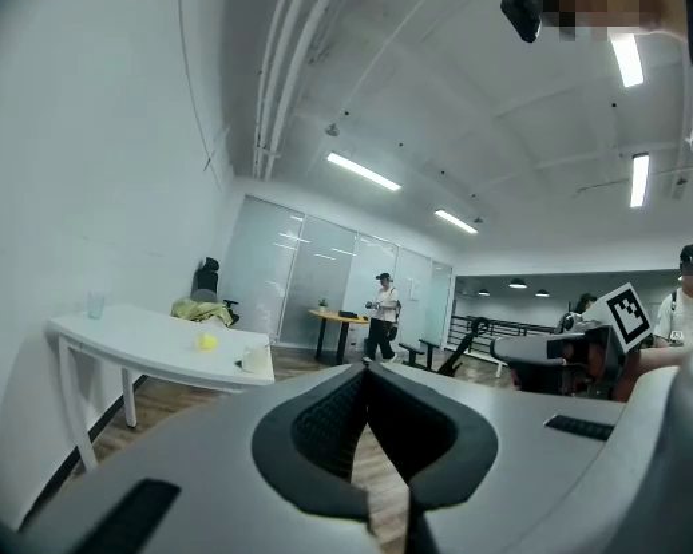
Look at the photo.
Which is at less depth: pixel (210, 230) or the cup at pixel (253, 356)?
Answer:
the cup at pixel (253, 356)
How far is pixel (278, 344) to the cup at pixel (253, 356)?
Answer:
9.3 ft
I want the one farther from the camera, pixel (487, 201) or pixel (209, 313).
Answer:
pixel (487, 201)
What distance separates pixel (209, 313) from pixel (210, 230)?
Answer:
4.1 ft
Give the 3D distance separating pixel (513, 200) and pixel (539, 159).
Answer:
4.3 ft
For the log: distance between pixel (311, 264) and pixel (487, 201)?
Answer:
13.1 ft
